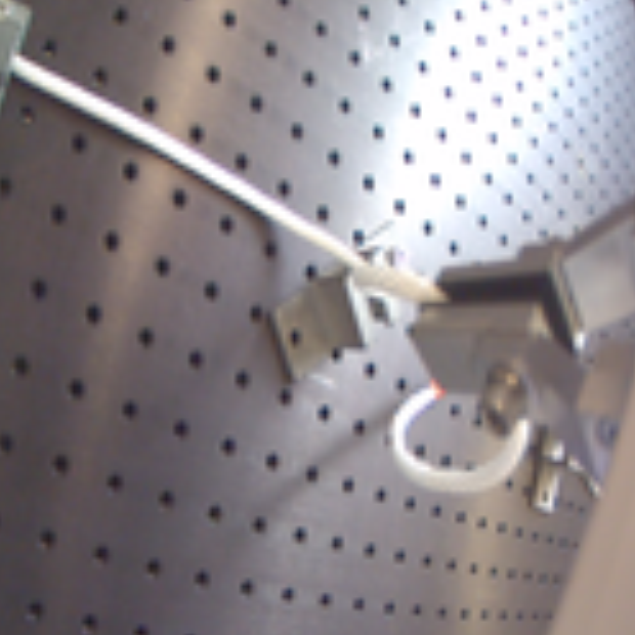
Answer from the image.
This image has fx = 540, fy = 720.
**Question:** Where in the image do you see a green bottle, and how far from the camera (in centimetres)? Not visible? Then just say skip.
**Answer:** skip

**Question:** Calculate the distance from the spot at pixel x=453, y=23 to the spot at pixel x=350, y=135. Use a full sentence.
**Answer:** Going straight from the spot at pixel x=453, y=23 to the spot at pixel x=350, y=135 covers 12.0 cm.

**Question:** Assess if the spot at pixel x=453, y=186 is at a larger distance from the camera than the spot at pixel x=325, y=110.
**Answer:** Yes

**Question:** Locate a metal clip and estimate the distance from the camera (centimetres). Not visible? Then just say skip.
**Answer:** x=325, y=330, 27.7 cm

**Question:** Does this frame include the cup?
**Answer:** No

